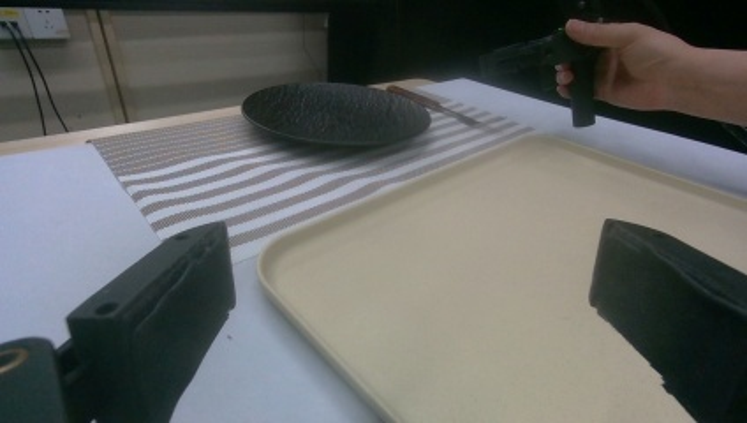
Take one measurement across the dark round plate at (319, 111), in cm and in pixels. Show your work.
Real span ≈ 20.3 cm
Edges: (242, 106), (428, 121)
Span in the image = sqrt((428 - 242)^2 + (121 - 106)^2) = 187 px
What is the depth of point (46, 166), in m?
0.313
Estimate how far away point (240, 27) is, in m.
1.484
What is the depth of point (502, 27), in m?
1.117
